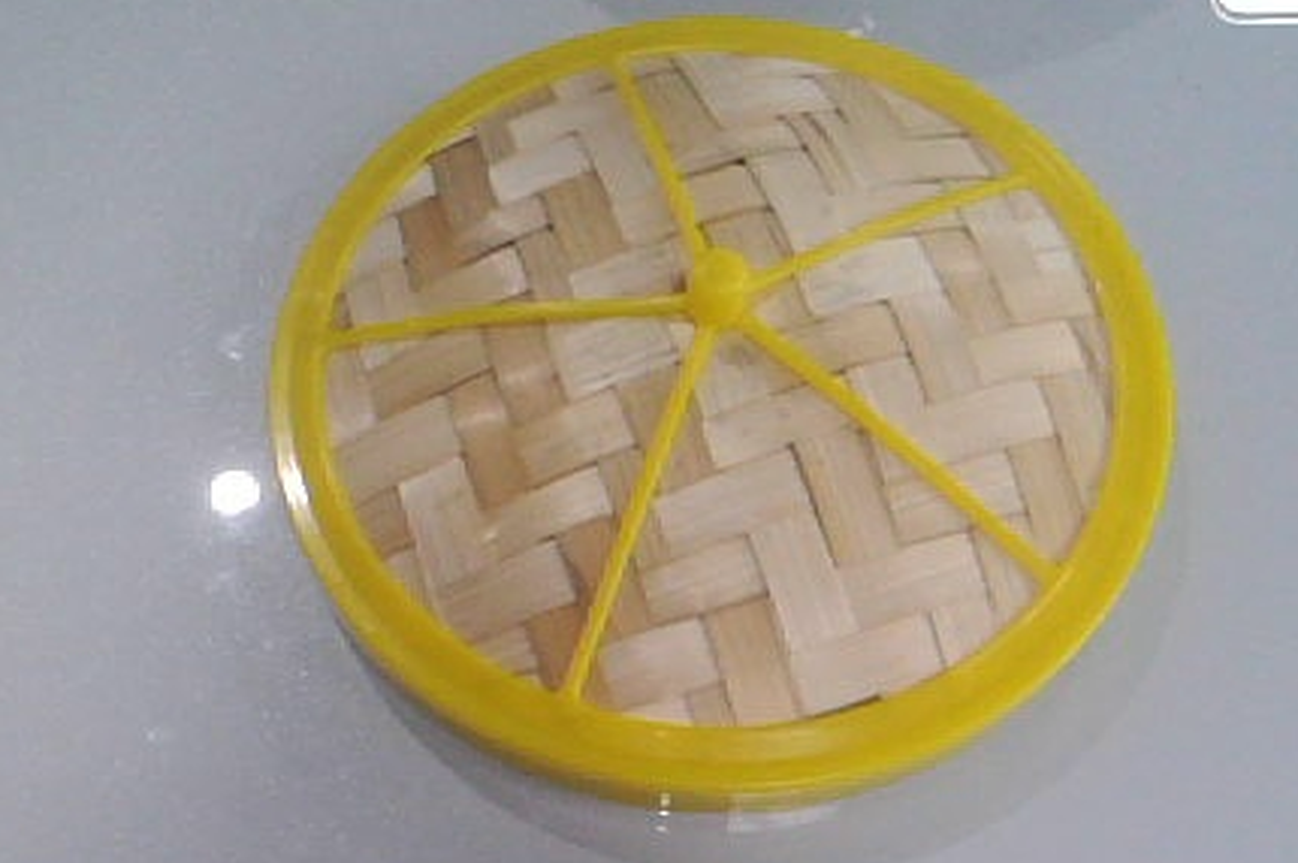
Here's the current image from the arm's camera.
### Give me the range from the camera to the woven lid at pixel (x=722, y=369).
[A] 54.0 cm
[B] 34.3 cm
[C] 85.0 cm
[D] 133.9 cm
[B]

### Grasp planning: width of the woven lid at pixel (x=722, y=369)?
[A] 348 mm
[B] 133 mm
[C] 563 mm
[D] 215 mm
[D]

